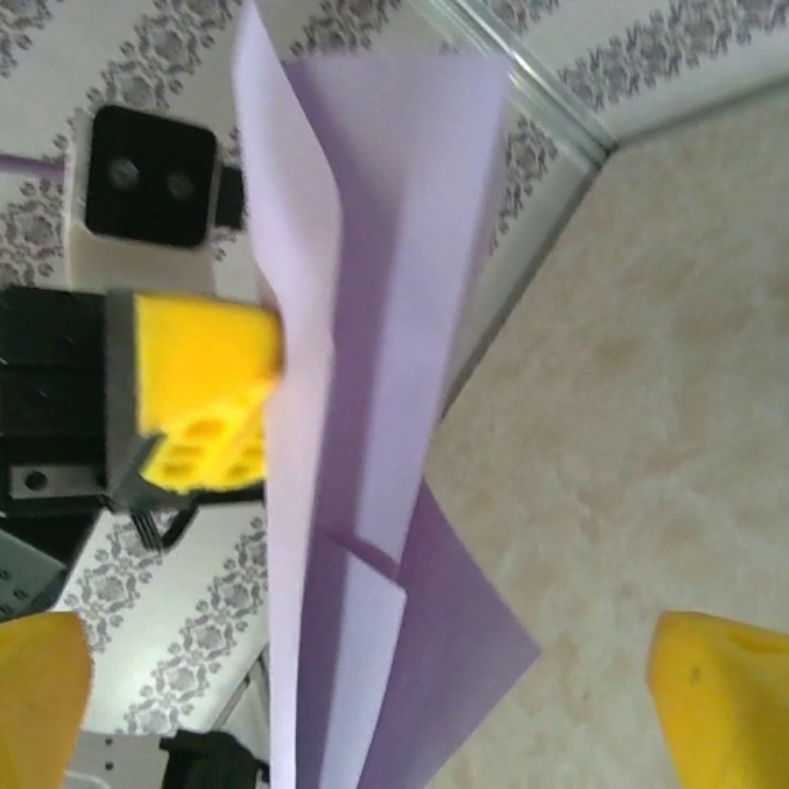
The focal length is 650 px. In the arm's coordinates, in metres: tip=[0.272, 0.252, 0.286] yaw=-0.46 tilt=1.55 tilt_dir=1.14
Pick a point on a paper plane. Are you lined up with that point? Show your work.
Paper plane: at (350, 411)
Going straight down, the gripper lands: right of the image
Gap right in the image ≈ 0.011 m, after correcting for the viewing angle (in raw pixels, the point is left of the landing spot)
Gap up in the image ≈ 0.038 m
Image right, in the arm's axes = (cos(yaw), sin(yaw)) = (cos(-0.46), sin(-0.46)) = (0.896, -0.444)
Image up, in the arm's axes = (-sin(yaw), cos(yaw)) = (0.444, 0.896)
Move = gap right × image right + gap up × image up = 0.011 × (0.896, -0.444) + 0.038 × (0.444, 0.896) = (0.027, 0.029) m
Target = tip + move = (0.272, 0.252) + (0.027, 0.029) = (0.299, 0.281) m
Distance to move = √(0.027² + 0.029²) = 0.040 m
Lined up (within 0.02 m)? 0.040 ≥ 0.02, so no
